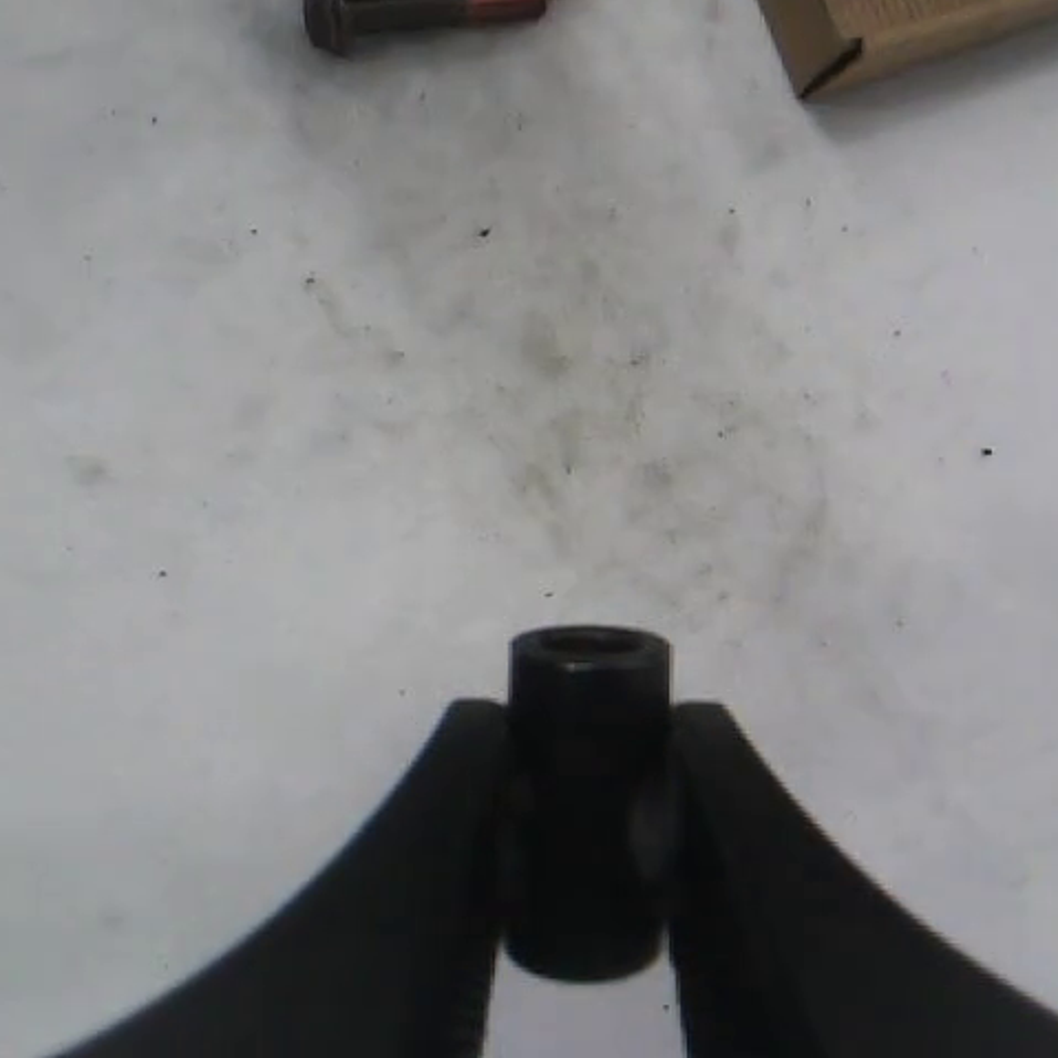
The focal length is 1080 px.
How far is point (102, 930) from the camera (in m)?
0.289
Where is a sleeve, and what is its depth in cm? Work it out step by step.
Position in the image: (588, 871)
Opposite edges: (589, 626), (589, 981)
Size in the image = 981 − 626 = 355 px
Physical size ≈ 3.6 cm
Depth = focal length × physical size ÷ size in the image = 1080 × 3.6 ÷ 355 = 11.0 cm
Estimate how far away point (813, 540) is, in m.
0.348
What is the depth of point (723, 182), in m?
0.355
